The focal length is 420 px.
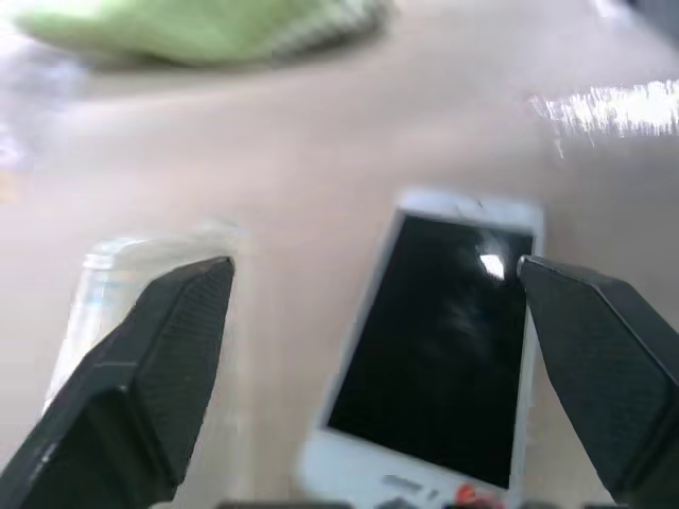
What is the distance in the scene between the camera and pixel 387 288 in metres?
0.148

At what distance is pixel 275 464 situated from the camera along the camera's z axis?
11.6 cm

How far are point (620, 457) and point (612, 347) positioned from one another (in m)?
0.017

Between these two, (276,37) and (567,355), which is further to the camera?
(276,37)

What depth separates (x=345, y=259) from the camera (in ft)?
0.522

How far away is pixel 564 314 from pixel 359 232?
0.310ft

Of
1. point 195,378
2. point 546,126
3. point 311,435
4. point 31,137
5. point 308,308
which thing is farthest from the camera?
point 31,137

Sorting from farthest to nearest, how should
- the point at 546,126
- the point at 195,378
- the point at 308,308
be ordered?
1. the point at 546,126
2. the point at 308,308
3. the point at 195,378

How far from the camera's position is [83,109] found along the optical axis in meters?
0.249

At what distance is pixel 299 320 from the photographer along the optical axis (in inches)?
5.68

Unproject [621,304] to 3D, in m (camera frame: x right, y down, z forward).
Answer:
(0.048, 0.008, 0.070)

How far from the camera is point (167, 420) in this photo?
66mm

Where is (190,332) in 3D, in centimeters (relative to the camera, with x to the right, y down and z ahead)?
(-2.7, 1.4, 7.5)

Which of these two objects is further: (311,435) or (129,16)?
(129,16)

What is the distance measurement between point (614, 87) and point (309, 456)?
0.723 ft

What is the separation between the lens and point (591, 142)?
18.2 centimetres

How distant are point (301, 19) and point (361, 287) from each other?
0.622ft

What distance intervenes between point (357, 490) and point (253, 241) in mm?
99

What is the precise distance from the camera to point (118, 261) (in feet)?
0.559

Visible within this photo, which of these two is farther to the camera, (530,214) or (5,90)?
(5,90)

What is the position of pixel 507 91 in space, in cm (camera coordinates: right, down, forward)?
(8.7, -8.6, 21.4)

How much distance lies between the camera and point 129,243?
0.176 meters

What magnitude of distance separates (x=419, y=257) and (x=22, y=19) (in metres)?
0.310
